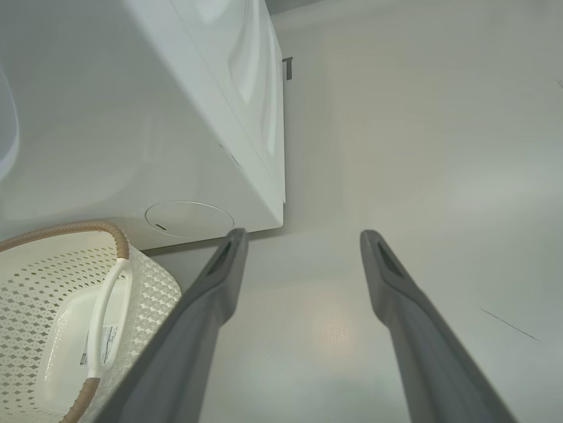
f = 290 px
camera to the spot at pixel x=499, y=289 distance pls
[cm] It's 32.8 centimetres away.
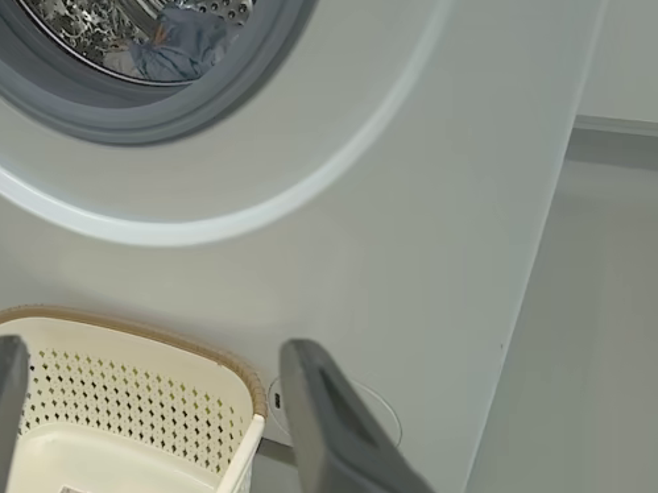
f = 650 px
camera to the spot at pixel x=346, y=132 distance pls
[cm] It's 43.9 centimetres away.
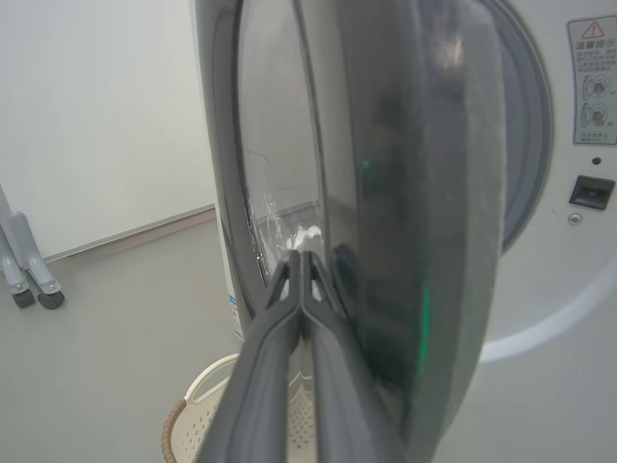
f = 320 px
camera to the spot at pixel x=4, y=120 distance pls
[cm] It's 84.1 centimetres away.
